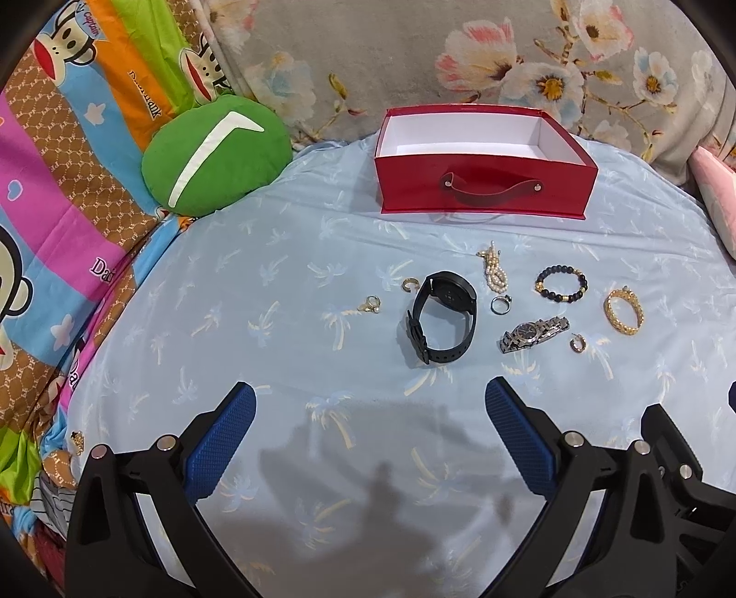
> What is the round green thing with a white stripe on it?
It looks like a cushion.
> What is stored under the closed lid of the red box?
The box is open and looks empty.
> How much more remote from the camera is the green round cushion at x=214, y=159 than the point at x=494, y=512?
352mm
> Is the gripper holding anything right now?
No, the grippers are open and not holding anything.
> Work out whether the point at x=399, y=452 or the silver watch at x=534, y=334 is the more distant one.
the silver watch at x=534, y=334
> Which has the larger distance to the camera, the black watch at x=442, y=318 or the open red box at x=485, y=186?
the open red box
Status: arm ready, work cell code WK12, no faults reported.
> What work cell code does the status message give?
WK12
